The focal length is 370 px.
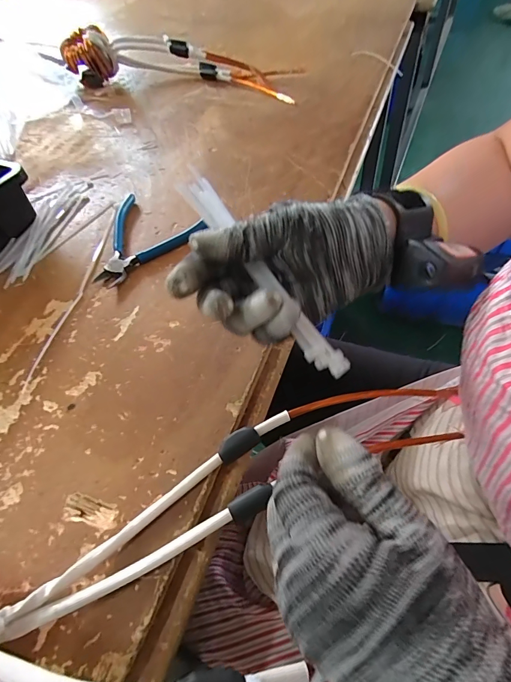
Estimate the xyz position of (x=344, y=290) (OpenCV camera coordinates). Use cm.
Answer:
(5.9, -3.3, 24.1)

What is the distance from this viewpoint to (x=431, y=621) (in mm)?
131

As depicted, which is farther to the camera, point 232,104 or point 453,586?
point 232,104

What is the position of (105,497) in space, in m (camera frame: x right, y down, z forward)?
(-0.107, 0.112, 0.263)

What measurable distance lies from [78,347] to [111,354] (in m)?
0.035

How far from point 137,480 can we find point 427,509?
238mm

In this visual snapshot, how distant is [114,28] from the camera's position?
2.957 ft

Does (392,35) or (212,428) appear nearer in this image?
(212,428)

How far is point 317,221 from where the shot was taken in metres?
0.221

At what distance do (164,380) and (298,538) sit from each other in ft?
0.643

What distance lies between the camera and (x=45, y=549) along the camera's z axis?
247 mm

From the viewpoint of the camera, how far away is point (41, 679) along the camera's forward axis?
0.549 feet

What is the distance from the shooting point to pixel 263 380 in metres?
0.322

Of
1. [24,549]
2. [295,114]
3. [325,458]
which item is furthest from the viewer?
[295,114]

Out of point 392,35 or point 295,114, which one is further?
point 392,35

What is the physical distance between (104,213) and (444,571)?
0.483 metres

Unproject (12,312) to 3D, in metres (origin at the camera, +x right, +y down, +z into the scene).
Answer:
(-0.243, -0.028, 0.380)

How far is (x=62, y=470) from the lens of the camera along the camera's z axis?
27.8 centimetres

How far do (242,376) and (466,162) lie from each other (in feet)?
0.866

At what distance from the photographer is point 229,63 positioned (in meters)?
0.641

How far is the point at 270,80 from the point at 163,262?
0.433m

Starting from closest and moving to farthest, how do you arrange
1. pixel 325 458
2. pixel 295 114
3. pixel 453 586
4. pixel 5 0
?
pixel 453 586 → pixel 325 458 → pixel 295 114 → pixel 5 0

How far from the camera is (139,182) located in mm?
494
